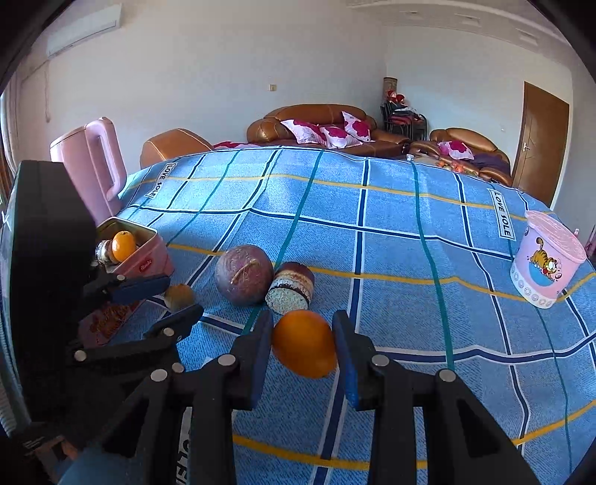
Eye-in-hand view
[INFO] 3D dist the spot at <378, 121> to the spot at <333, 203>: 410.1 cm
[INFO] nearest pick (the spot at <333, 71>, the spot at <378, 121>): the spot at <333, 71>
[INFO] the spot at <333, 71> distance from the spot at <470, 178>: 334.5 cm
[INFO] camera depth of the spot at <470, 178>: 28.6 cm
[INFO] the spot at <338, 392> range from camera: 12.5 cm
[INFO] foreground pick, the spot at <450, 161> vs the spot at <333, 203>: the spot at <333, 203>
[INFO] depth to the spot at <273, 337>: 11.4 cm
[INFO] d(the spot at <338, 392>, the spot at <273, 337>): 5.8 cm
